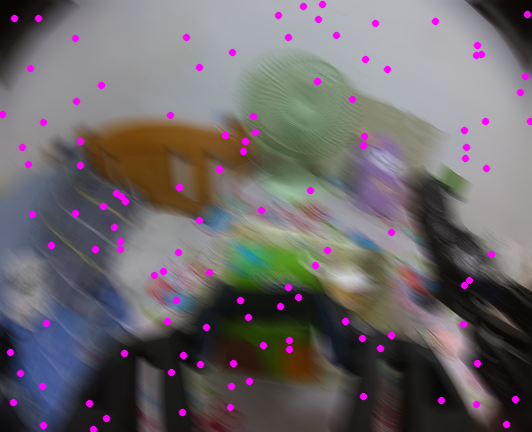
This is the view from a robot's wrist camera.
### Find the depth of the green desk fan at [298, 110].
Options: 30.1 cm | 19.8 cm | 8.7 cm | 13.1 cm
30.1 cm

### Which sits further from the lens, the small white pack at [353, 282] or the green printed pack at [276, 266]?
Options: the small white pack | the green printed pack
the small white pack

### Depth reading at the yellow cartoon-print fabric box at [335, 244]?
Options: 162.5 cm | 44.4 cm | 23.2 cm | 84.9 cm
23.2 cm

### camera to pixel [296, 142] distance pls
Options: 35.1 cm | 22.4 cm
35.1 cm

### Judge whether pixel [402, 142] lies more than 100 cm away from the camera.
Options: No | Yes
No

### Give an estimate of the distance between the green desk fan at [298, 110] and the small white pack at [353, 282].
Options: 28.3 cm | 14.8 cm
28.3 cm

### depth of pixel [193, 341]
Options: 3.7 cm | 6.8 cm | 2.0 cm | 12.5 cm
6.8 cm

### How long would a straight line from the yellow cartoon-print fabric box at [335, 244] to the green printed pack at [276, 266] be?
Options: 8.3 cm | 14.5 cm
14.5 cm

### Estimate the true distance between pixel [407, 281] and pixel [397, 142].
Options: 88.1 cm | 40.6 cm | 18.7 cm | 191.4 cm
40.6 cm

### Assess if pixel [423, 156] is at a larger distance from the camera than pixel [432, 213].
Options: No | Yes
Yes

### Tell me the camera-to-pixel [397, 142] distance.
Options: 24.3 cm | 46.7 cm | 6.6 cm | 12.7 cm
46.7 cm

